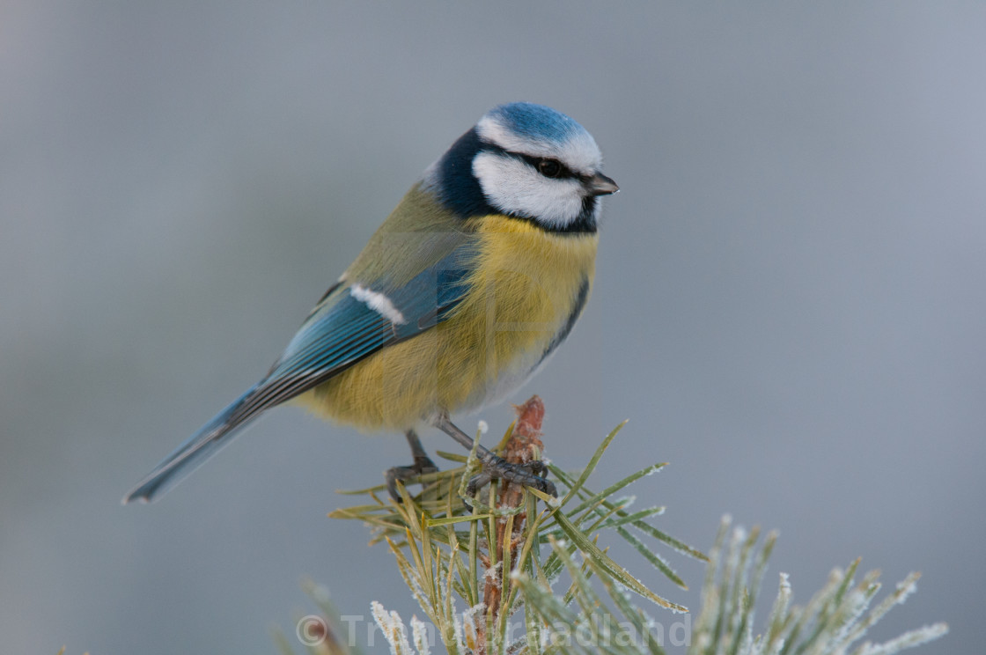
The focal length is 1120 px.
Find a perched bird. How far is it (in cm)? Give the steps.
Position in the image: (443, 296)
Edges: (123, 501), (597, 150)
Span in pixels = sqrt((597 - 123)^2 + (501 - 150)^2) = 590 px
Actual span ≈ 10.9 cm
Depth = focal length * actual span / span in pixels = 1120 * 10.9 / 590 = 20.7 cm
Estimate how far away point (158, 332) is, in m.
0.27
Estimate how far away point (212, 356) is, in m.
0.28
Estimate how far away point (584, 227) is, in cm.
21.3
